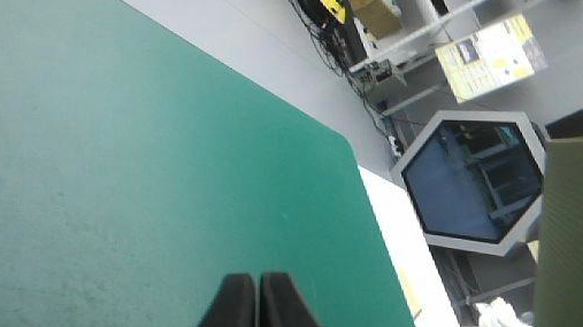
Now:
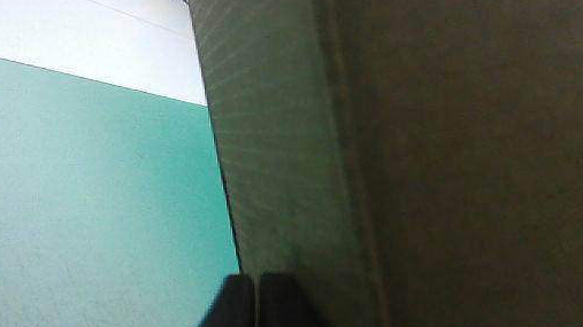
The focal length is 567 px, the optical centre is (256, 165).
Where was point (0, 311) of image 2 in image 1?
[181, 289]
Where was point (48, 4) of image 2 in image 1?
out of view
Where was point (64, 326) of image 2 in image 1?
hidden
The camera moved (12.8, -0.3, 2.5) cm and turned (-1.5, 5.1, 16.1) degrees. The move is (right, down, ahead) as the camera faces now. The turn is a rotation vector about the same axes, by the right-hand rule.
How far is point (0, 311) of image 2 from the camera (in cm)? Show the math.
Same point in image 1: (181, 289)
Lens distortion: small
Corrected for the turn = (181, 289) rotated by (1.5, -5.1, -16.1) degrees = (166, 298)
Shift in x = 166 - 0 = 166 px
Pixels from centre = 166 - 256 = -90 px
Depth = (focal length · move right - pixels from centre · move ahead) / shift = (567 · 12.8 - (-90) · 2.5) / 166 = (7257.6 - (-225)) / 166 = 7482.6 / 166 = 45.1 cm
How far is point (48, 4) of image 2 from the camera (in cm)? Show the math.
Same point in image 1: out of view, so can't triangulate
Estimated depth ≈ 249.7 cm
